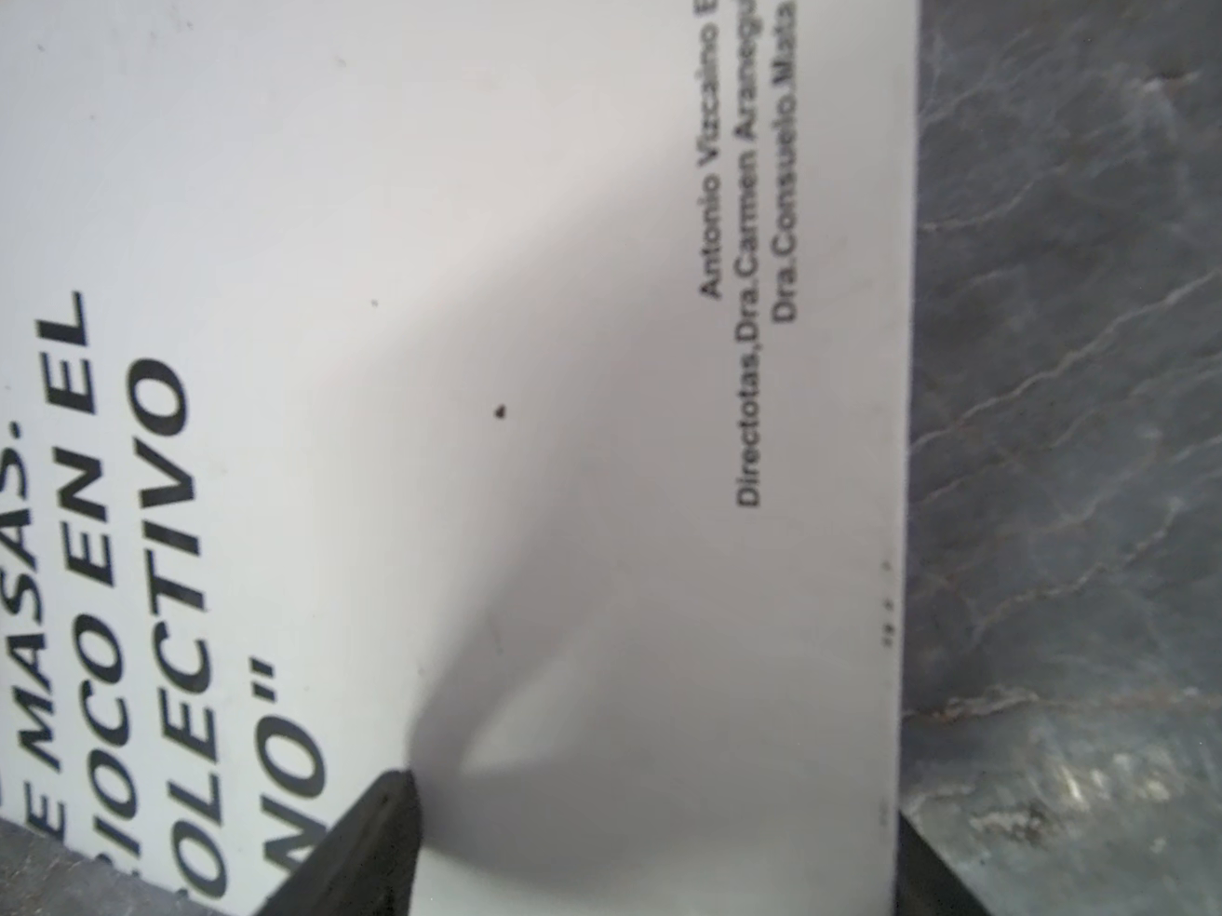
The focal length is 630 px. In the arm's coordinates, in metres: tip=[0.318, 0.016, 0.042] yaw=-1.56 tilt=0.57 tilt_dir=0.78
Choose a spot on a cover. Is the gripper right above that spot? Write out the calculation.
Cover: pixel (394, 299)
Going straight down, the gripper lands at: (611, 805)
Error right in the picture ~ -0.025 m
Error up in the picture ~ 0.069 m
Picture right, in the arm's axes = (cos(yaw), sin(yaw)) = (cos(-1.56), sin(-1.56)) = (0.011, -1.000)
Picture up, in the arm's axes = (-sin(yaw), cos(yaw)) = (1.000, 0.011)
Move = error right * picture right + error up * picture up = -0.025 * (0.011, -1.000) + 0.069 * (1.000, 0.011) = (0.069, 0.026) m
Goal = tip + move = (0.318, 0.016) + (0.069, 0.026) = (0.387, 0.042) m
Length of the move = sqrt(0.069**2 + 0.026**2) = 0.074 m
Lined up (within 0.02 m)? 0.074 >= 0.02, so no
